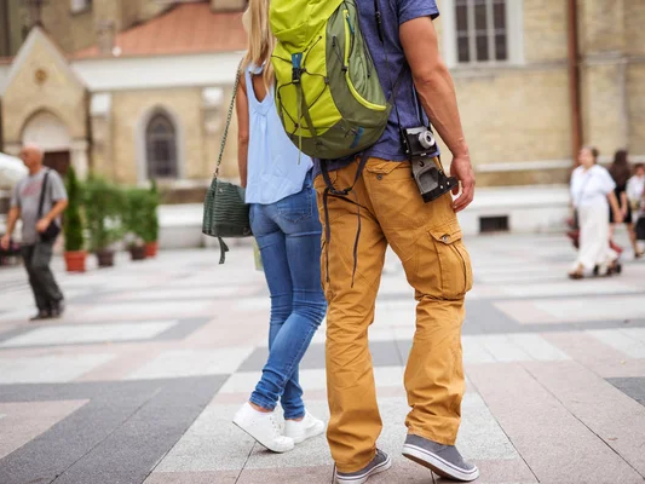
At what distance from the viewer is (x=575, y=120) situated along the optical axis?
27.1 metres

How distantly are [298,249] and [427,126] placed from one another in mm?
924

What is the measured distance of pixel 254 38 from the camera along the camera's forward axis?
3.82 metres

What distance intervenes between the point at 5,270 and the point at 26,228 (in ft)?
40.6

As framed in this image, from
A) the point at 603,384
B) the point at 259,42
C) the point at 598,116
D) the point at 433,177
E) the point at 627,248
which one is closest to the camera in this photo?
the point at 433,177

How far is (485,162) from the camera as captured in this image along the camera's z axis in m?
27.7

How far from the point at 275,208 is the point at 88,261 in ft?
64.8

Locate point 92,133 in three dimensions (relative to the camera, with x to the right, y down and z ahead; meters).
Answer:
(-8.25, -3.89, 29.40)

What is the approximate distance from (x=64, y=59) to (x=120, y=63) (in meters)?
1.99

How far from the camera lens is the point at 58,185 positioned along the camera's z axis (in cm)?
959

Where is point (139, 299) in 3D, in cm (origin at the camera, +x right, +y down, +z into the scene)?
(-256, 81, 1149)

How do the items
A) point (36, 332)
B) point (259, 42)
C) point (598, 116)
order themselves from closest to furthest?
point (259, 42), point (36, 332), point (598, 116)

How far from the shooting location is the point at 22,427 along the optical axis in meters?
4.47

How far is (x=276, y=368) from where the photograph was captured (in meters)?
3.76

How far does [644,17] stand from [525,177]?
654 cm

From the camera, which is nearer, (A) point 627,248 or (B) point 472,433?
(B) point 472,433

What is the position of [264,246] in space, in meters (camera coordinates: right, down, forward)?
(-0.28, 0.02, 3.95)

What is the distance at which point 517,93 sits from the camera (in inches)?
1077

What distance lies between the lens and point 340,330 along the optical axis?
128 inches

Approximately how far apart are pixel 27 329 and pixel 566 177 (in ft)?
72.4

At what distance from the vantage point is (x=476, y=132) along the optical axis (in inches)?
1081

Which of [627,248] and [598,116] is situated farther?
[598,116]

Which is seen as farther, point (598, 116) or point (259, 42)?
point (598, 116)
